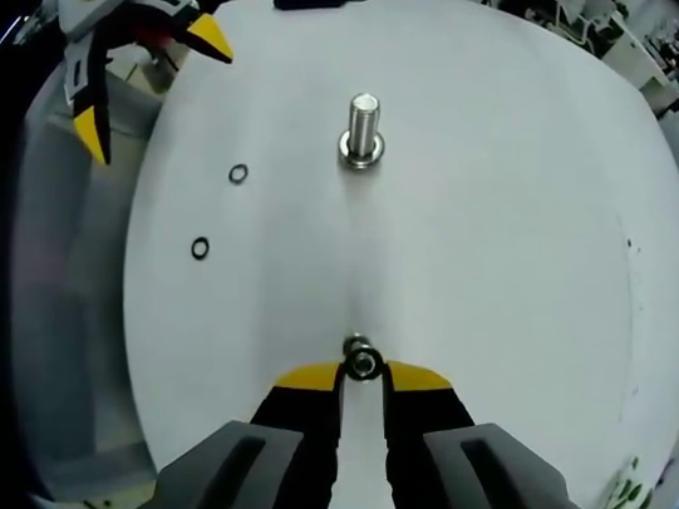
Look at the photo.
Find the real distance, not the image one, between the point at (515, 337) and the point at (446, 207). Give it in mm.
Roughly 124 millimetres.
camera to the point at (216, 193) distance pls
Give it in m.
Roughly 0.203 metres.
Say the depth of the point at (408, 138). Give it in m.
Roughly 0.209 metres.
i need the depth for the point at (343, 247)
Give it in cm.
Roughly 19.3 centimetres.
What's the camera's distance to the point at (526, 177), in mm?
Roughly 203 millimetres.
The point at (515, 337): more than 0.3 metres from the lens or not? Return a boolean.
False
